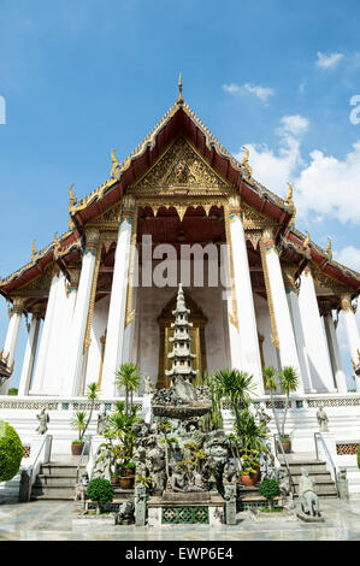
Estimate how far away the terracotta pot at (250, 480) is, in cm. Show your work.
Opposite edges: (240, 480), (258, 480)
Real size: about 30.7 cm
Size in the image = 258 - 240 = 18 px
Focal length: about 360 px
Depth = focal length * real size / size in the image = 360 * 30.7 / 18 = 614.0 cm
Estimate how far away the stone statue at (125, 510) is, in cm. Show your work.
Opposite edges: (127, 499), (127, 524)
Real size: about 34.0 cm
Size in the image = 524 - 499 = 25 px
Depth = focal length * real size / size in the image = 360 * 34.0 / 25 = 489.6 cm
